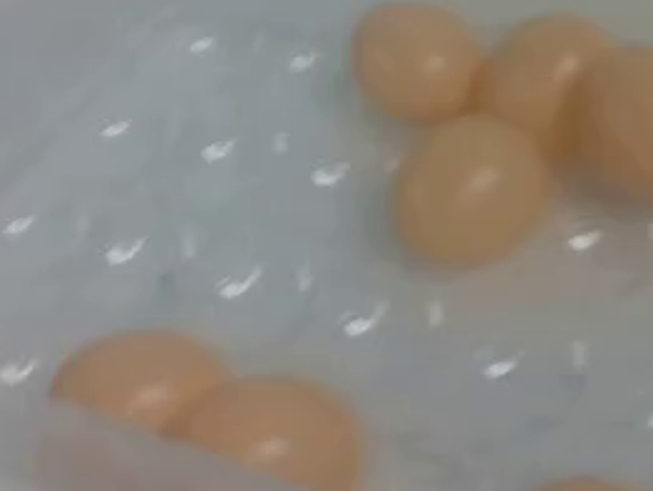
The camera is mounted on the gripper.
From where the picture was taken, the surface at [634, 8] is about 51.4 cm away.
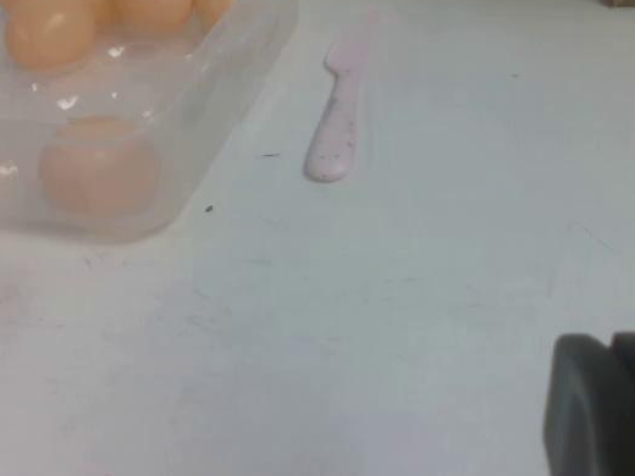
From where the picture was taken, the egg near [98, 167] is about 29.2 cm away.
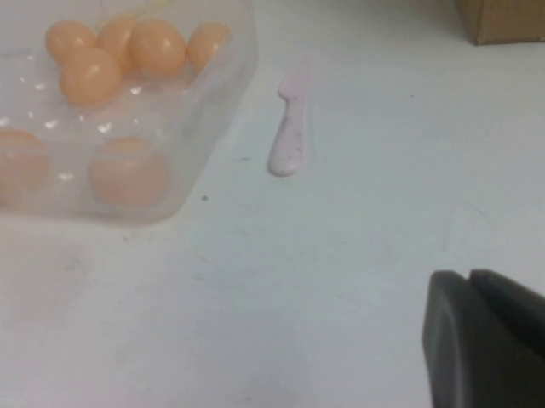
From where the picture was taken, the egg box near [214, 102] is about 37.0 cm away.
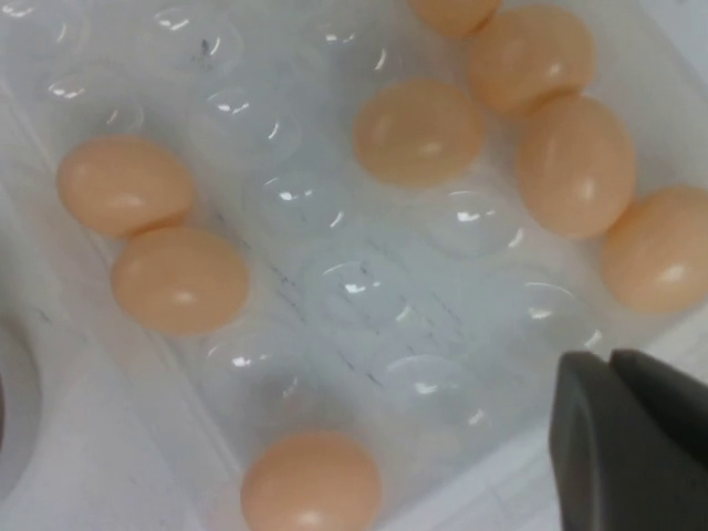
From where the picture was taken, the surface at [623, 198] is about 25.9 cm away.
